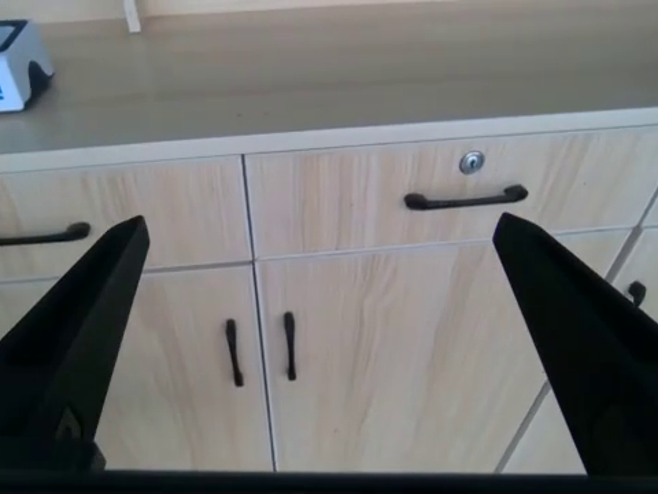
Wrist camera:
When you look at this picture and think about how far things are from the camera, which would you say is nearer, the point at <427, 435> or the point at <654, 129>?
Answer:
the point at <654, 129>
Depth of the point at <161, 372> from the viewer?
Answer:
0.621 metres
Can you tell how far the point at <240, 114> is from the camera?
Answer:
0.447 metres
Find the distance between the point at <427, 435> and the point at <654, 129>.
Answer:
0.633 metres
